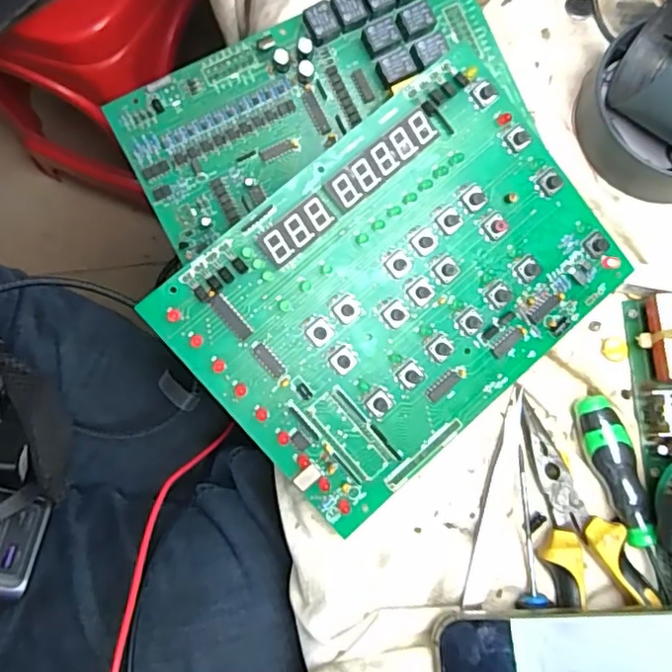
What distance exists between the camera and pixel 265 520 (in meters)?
0.403

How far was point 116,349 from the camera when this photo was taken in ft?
1.581

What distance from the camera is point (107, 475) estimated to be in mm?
475

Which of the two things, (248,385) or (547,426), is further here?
(547,426)

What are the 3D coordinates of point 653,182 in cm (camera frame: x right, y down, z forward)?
(19.8, -9.6, 35.5)

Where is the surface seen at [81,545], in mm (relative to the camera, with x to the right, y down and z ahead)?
(-168, 136, 418)

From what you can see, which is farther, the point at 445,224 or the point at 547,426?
the point at 547,426

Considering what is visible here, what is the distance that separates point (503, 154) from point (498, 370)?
0.381 ft

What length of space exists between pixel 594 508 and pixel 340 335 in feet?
0.552

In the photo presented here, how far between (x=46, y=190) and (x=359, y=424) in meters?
0.964

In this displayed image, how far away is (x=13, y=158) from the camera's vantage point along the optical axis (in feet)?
3.511

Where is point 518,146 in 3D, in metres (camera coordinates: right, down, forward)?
(0.098, -0.102, 0.306)

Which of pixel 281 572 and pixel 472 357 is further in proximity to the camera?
pixel 281 572

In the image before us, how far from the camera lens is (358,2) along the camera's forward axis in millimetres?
320

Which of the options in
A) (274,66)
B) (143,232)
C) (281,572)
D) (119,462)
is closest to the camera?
(274,66)

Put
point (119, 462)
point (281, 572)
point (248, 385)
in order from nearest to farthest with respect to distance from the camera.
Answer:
1. point (248, 385)
2. point (281, 572)
3. point (119, 462)

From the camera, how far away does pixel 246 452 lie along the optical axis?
0.425 m

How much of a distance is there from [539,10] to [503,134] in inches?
5.40

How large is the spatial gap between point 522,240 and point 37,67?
24.63 inches

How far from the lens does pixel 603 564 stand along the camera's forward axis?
0.317 meters

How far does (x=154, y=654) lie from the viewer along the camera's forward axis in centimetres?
36.7

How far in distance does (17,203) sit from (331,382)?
3.204 ft

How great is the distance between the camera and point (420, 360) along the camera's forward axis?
31.6 cm
